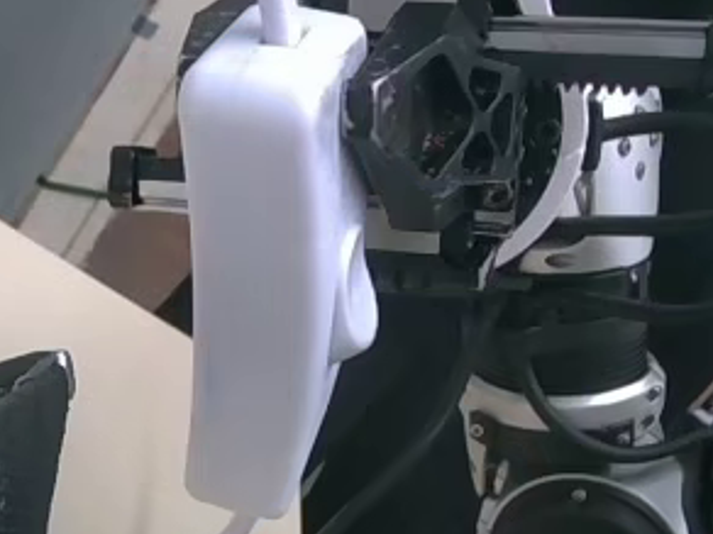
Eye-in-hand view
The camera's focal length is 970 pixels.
Which of the spot at (572, 330) and the spot at (228, 364) is at the front, depth-wise? Use a full sentence. Out of the spot at (572, 330) and the spot at (228, 364), closest to the camera is the spot at (228, 364).
Can you tell how far the spot at (621, 349) is from the camera, in mm? Use a full sentence. From where the picture was taken, the spot at (621, 349) is about 319 mm away.
the camera and the spot at (499, 45) less than 69 mm apart? Return a boolean. false
What's the distance from my viewpoint to the spot at (606, 284), in mm? Use a full sentence. The spot at (606, 284) appears at a camera distance of 311 mm.
